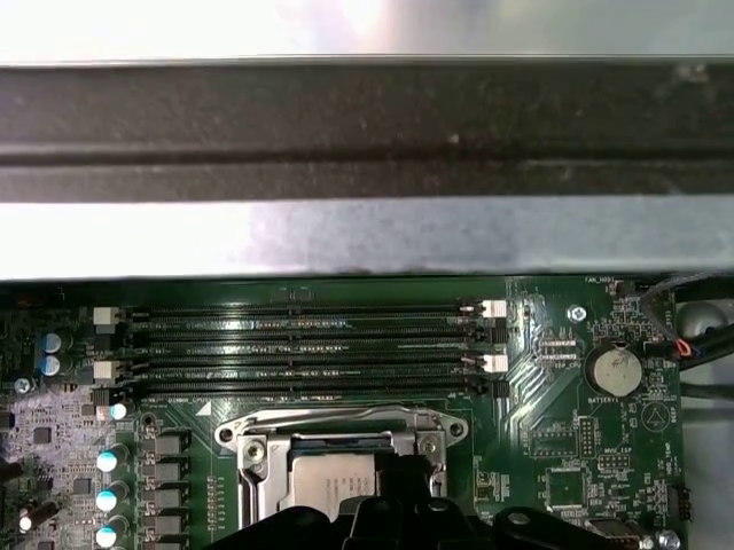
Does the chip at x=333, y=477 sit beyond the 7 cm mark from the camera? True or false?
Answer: True
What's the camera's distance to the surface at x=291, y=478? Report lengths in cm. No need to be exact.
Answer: The camera is 18 cm from the surface at x=291, y=478.
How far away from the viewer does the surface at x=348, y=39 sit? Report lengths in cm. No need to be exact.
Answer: Looks like 22 cm.
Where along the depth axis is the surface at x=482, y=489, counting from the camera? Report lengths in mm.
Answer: The camera is 186 mm from the surface at x=482, y=489.
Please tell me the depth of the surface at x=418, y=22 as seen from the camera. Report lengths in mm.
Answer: That's 222 mm.
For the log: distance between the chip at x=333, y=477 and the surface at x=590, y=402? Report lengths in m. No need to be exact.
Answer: Around 0.11 m, point to point.
